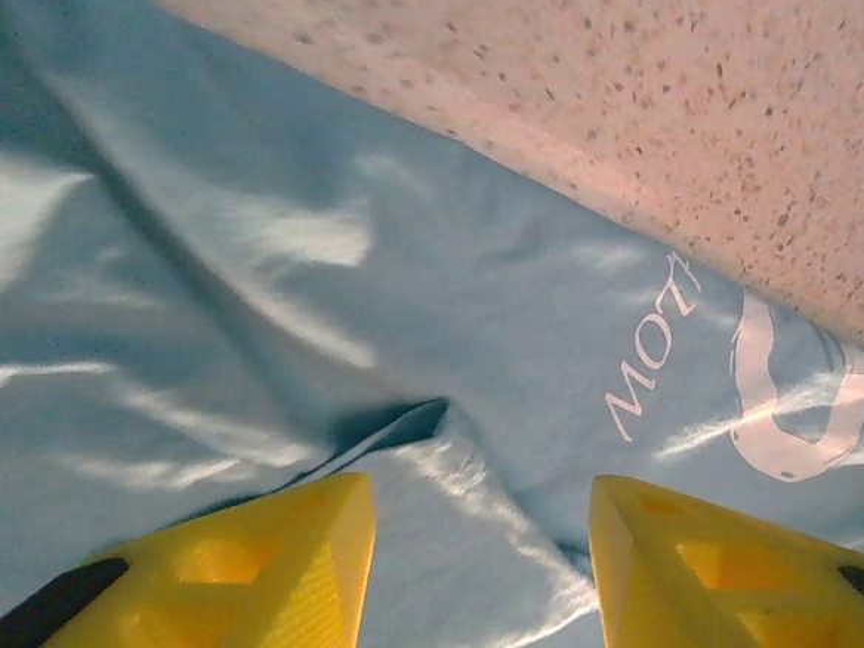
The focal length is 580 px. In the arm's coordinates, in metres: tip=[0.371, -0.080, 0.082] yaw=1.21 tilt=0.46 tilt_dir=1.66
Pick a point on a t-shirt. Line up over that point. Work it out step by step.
T-shirt: pixel (369, 306)
Where the gripper would land: (384, 365)
Offset right in the picture ≈ -0.003 m
Offset up in the picture ≈ 0.016 m
Picture right, in the arm's axes = (cos(yaw), sin(yaw)) = (cos(1.21), sin(1.21)) = (0.353, 0.936)
Picture up, in the arm's axes = (-sin(yaw), cos(yaw)) = (-0.936, 0.353)
Move = offset right × picture right + offset up × picture up = -0.003 × (0.353, 0.936) + 0.016 × (-0.936, 0.353) = (-0.016, 0.003) m
Target = tip + move = (0.371, -0.080) + (-0.016, 0.003) = (0.355, -0.077) m
Length of the move = √((-0.016)² + 0.003²) = 0.016 m
Already lined up (within 0.02 m)? 0.016 < 0.02, so yes
